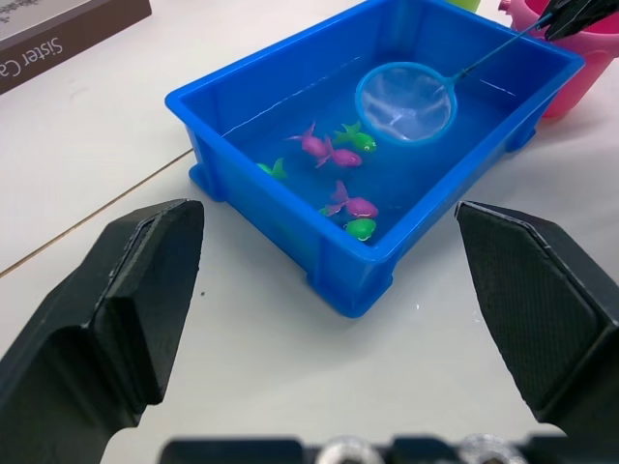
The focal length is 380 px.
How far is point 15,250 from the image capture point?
0.933 feet

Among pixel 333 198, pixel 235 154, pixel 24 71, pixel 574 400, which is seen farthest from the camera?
pixel 24 71

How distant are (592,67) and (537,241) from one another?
0.36 m

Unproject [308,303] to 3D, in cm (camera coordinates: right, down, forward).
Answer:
(0.0, 5.6, 26.1)

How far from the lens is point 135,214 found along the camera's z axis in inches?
3.11

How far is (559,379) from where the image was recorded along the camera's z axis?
64 millimetres

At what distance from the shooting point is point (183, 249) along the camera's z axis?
83 millimetres

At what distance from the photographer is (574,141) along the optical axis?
1.196 ft

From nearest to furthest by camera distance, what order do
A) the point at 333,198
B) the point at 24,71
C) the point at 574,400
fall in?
the point at 574,400 → the point at 333,198 → the point at 24,71

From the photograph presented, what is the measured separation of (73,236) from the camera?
0.29 m

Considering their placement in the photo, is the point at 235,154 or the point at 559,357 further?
the point at 235,154

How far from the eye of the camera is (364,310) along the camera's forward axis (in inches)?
10.01

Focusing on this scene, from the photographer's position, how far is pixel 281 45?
11.89 inches

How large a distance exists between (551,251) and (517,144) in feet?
1.05

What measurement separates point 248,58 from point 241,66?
0.01 m

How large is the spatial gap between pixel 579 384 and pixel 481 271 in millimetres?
32

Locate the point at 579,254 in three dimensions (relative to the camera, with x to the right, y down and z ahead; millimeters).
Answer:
(48, 6, 67)

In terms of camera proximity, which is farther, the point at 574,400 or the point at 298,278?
the point at 298,278

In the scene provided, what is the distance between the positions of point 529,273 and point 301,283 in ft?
0.68

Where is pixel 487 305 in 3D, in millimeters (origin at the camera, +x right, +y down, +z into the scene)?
(41, 19, 85)

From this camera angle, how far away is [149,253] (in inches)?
2.57

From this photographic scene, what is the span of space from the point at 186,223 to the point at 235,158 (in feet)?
0.52

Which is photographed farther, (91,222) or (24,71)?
(24,71)
